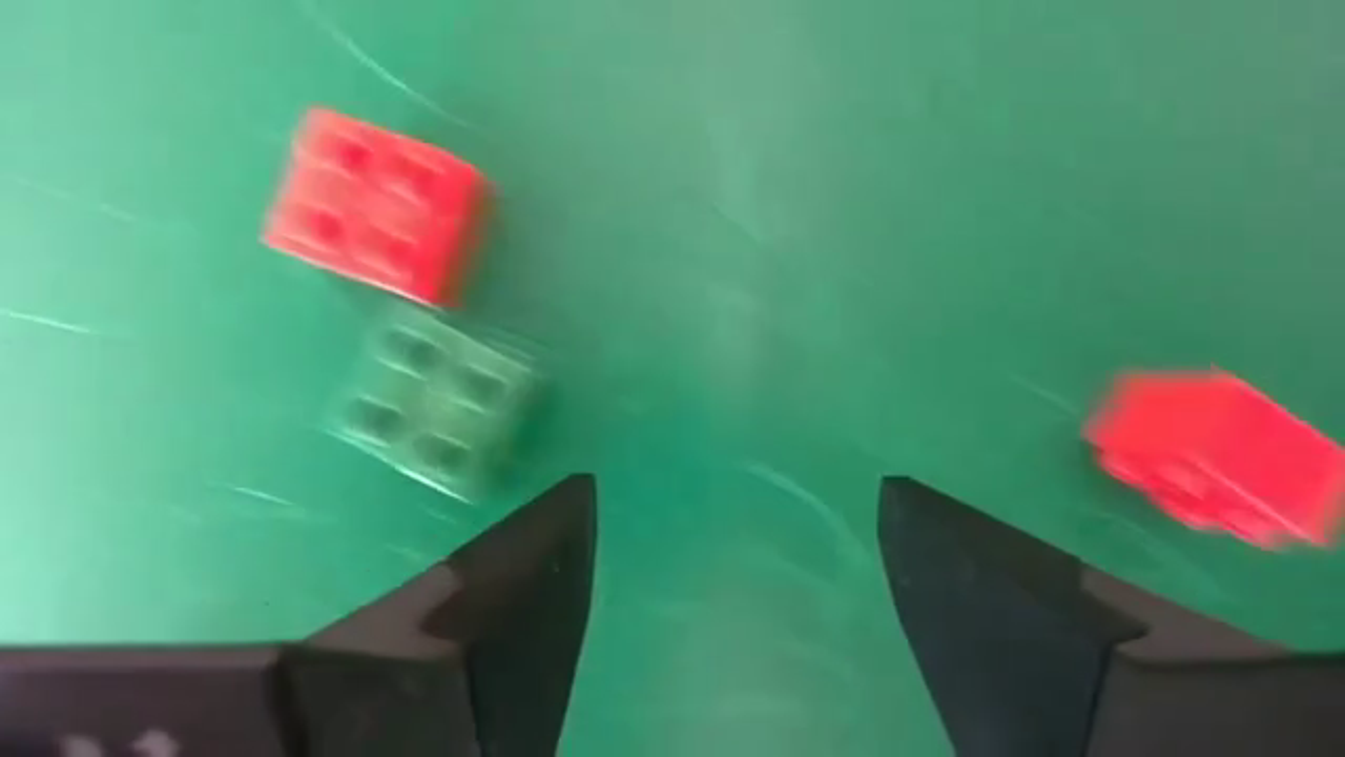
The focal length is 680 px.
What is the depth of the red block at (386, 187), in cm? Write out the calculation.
Real size ≈ 3.2 cm
Edge pixels: (355, 276), (404, 137)
Size in pixels = √((404 - 355)² + (276 - 137)²) = 147 px
Depth = focal length · real size / size in pixels = 680 · 3.2 / 147 = 14.8 cm
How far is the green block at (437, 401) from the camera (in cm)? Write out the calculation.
Real size ≈ 3.5 cm
Edge pixels: (406, 471), (467, 337)
Size in pixels = √((467 - 406)² + (471 - 337)²) = 147 px
Depth = focal length · real size / size in pixels = 680 · 3.5 / 147 = 16.2 cm
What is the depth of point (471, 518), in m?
0.173
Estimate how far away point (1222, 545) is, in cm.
18.0
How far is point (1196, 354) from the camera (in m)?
0.179
